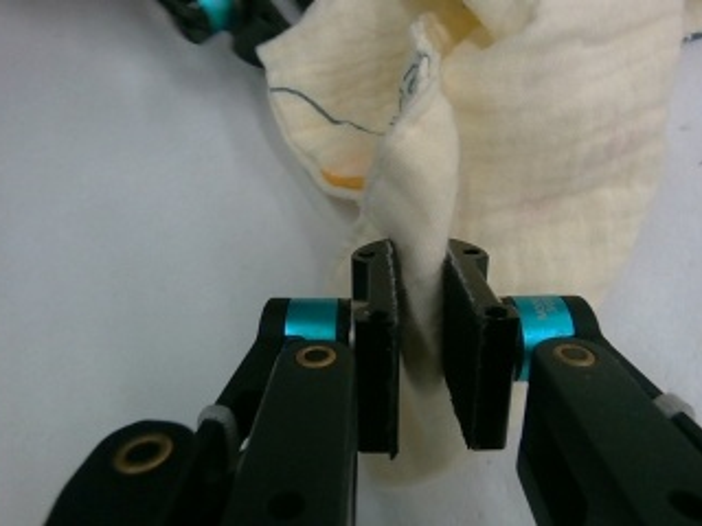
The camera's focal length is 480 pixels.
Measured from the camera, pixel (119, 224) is 152 mm away.
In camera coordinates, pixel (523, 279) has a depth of 115 mm.
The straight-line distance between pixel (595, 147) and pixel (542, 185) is 17 mm.
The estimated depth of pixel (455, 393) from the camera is 86 mm.
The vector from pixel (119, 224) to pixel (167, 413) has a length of 64 mm.
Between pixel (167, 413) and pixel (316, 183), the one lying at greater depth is pixel (316, 183).
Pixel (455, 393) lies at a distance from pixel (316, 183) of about 87 mm.
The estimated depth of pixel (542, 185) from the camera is 123 mm.
